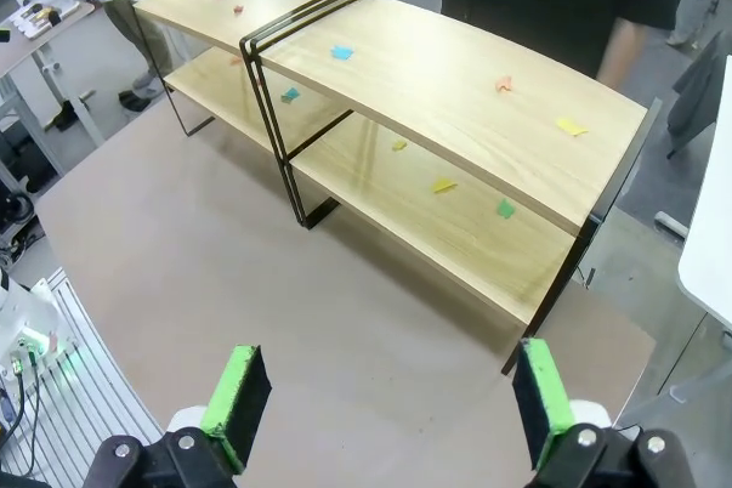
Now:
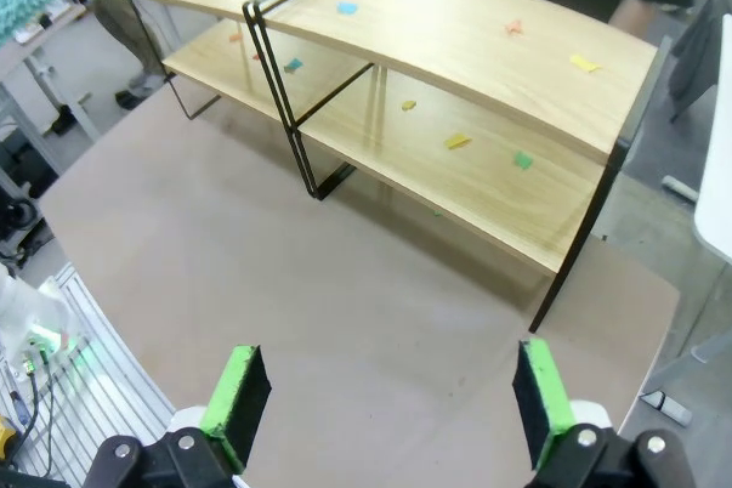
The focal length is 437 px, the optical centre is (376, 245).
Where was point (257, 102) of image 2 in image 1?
[252, 130]
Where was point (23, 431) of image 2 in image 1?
[8, 429]
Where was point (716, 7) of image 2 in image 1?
[721, 46]
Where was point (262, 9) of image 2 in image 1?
[259, 46]
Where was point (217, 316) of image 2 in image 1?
[202, 336]
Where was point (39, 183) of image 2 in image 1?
[37, 179]
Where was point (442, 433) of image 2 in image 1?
[410, 467]
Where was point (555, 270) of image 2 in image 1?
[526, 321]
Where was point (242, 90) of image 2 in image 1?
[238, 116]
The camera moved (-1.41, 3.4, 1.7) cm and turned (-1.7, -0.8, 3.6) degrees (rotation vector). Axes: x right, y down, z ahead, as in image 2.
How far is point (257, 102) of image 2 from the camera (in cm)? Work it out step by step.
Same point in image 1: (252, 130)
Lens distortion: too large to triangulate
Depth by eye ≈ 63.7 cm
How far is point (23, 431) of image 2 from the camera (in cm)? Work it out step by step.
Same point in image 1: (8, 429)
Lens distortion: too large to triangulate
Depth by eye ≈ 67.6 cm
